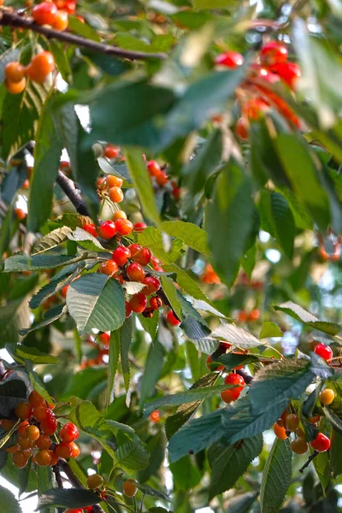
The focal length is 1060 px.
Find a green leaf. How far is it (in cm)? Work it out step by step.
Position in the image: (43, 163)
Opposite edges: (36, 230), (53, 97)
Apparent size = sqrt((53 - 36)**2 + (230 - 97)**2) = 134 px
Real size ~ 10.3 cm
Depth = focal length * real size / apparent size = 1060 * 10.3 / 134 = 81.5 cm
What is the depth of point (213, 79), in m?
0.627
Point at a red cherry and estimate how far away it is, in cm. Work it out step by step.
Position in the image: (287, 73)
Opposite edges: (275, 64), (297, 79)
Apparent size = sqrt((297 - 275)**2 + (79 - 64)**2) = 27 px
Real size ~ 1.9 cm
Depth = focal length * real size / apparent size = 1060 * 1.9 / 27 = 74.6 cm
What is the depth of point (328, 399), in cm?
98.7
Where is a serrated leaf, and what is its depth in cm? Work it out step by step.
Position in the image: (231, 462)
Opposite edges: (209, 499), (257, 435)
Apparent size = sqrt((257 - 209)**2 + (499 - 435)**2) = 80 px
Real size ~ 8.0 cm
Depth = focal length * real size / apparent size = 1060 * 8.0 / 80 = 106.0 cm
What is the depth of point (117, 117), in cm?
65.9
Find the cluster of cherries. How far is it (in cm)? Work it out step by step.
Position in the image: (262, 84)
Opposite edges: (246, 138), (269, 41)
Apparent size = sqrt((269 - 246)**2 + (138 - 41)**2) = 100 px
Real size ~ 6.8 cm
Depth = focal length * real size / apparent size = 1060 * 6.8 / 100 = 72.1 cm
